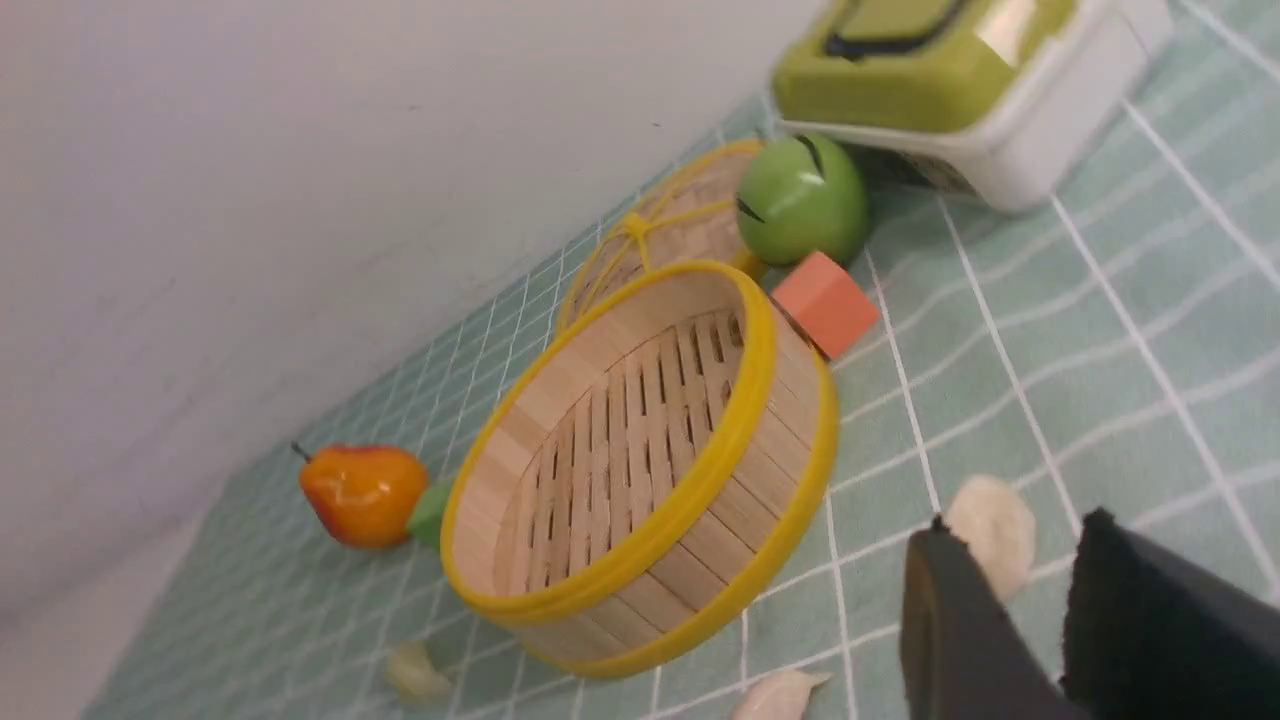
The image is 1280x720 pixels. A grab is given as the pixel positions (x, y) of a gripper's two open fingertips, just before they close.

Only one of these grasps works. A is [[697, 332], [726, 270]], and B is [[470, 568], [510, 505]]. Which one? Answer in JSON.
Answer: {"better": "A", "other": "off_balance"}

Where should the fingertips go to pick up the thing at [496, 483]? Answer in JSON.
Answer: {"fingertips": [[732, 327], [768, 283]]}

